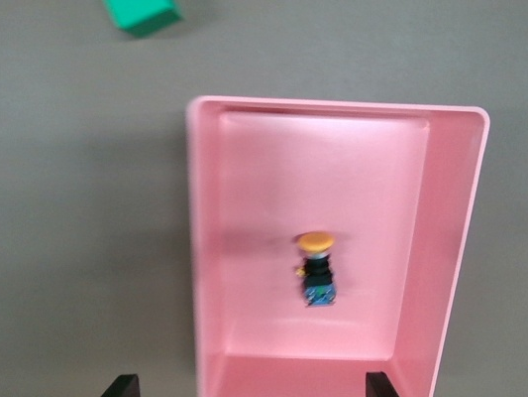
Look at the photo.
Horizontal direction for moving the green cube at (139, 17) to the pink bin at (380, 176)? (left/right)
right
what vertical direction in the picture gets the gripper closer to the green cube at (139, 17), down or up?
up
Which vertical direction in the image takes the gripper away from the pink bin at (380, 176), down or up?
down
